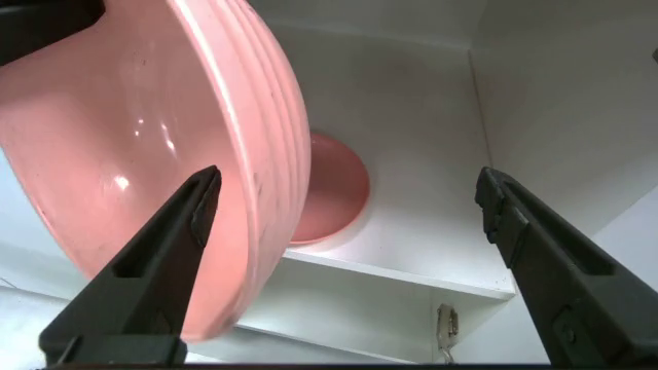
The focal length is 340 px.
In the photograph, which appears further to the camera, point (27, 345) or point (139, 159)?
point (27, 345)

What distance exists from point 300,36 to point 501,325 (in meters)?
0.530

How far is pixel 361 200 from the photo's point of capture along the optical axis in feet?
1.172

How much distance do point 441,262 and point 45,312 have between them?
30.44 inches

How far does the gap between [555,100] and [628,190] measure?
132 millimetres

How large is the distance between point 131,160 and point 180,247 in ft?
0.355

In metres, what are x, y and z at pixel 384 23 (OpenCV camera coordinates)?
(0.108, -0.303, 0.619)

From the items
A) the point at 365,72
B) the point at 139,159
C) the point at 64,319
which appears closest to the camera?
the point at 64,319

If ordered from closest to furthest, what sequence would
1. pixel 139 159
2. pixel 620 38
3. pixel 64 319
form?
pixel 64 319, pixel 139 159, pixel 620 38

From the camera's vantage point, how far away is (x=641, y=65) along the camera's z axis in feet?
0.717

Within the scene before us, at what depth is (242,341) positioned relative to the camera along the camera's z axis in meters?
0.652

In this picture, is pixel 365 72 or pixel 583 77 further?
pixel 365 72

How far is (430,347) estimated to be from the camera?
1.778 ft

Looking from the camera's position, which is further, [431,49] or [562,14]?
[431,49]

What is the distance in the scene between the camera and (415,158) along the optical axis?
1.395ft

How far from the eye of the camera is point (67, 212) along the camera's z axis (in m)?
0.156

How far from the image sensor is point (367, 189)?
365 millimetres

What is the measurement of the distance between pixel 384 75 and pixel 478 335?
390 mm

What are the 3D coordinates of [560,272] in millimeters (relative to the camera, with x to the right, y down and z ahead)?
(54, 20, 76)

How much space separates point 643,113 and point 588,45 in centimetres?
9.9

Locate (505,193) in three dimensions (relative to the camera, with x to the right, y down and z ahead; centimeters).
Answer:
(5.4, 0.2, 10.1)

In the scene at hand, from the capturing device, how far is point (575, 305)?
0.071m

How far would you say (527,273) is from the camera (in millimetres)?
91
